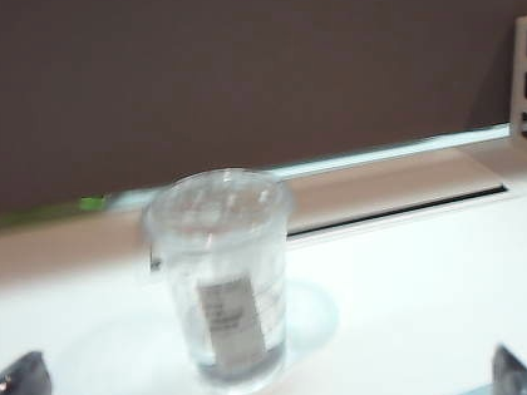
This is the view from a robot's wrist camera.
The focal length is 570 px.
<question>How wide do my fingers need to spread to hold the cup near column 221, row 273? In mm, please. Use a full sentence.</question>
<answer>In reality, the cup near column 221, row 273 is 72 millimetres wide.</answer>
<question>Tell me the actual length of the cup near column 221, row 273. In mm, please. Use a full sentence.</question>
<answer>Measured end to end, the cup near column 221, row 273 is approximately 134 millimetres.</answer>
